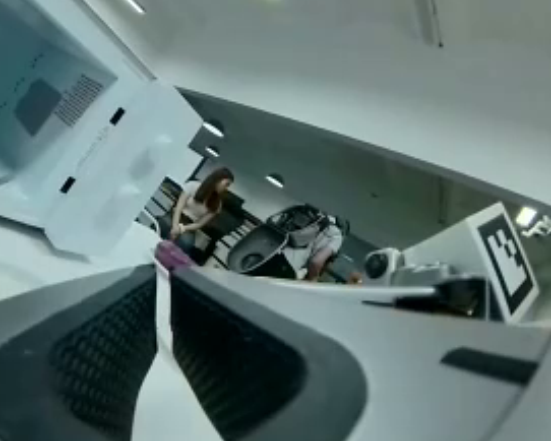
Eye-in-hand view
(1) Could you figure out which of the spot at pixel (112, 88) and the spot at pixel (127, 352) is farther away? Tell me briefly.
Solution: Looks like the spot at pixel (112, 88).
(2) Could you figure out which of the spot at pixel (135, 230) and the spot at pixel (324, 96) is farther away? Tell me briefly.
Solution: Looks like the spot at pixel (324, 96).
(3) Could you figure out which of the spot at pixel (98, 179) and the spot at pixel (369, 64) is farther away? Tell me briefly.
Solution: Looks like the spot at pixel (369, 64).
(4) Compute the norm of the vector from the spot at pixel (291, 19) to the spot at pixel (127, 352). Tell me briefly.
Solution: Close to 451.9 centimetres.
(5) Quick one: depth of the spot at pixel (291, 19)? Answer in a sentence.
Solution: The depth is 369.7 centimetres.
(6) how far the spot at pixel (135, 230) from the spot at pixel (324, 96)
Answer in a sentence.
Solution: They're about 320.9 centimetres apart.
